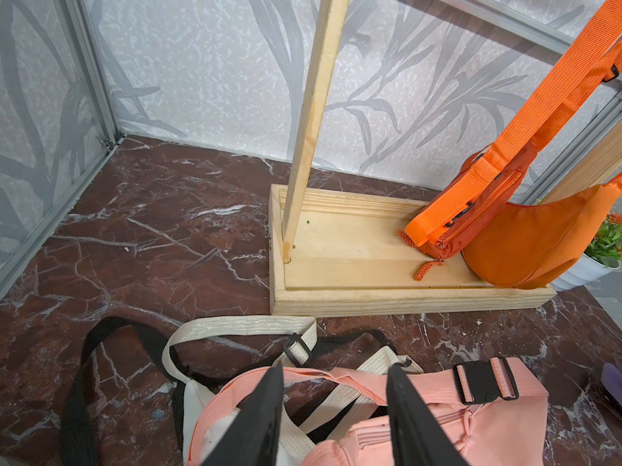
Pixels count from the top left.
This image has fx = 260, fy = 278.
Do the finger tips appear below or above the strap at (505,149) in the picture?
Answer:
below
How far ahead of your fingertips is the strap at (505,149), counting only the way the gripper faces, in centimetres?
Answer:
roughly 35.8 centimetres
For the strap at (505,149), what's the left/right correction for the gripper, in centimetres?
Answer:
27.0 centimetres to the right
